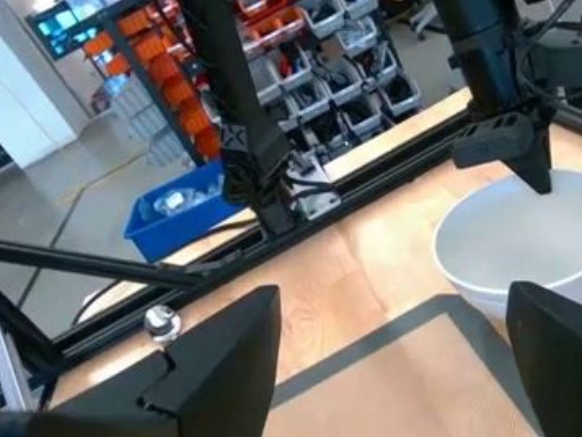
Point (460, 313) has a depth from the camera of 46cm.
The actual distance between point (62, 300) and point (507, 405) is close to 315cm.
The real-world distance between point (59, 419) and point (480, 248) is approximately 46cm.
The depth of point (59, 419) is 4cm.
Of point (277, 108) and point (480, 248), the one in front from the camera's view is point (480, 248).
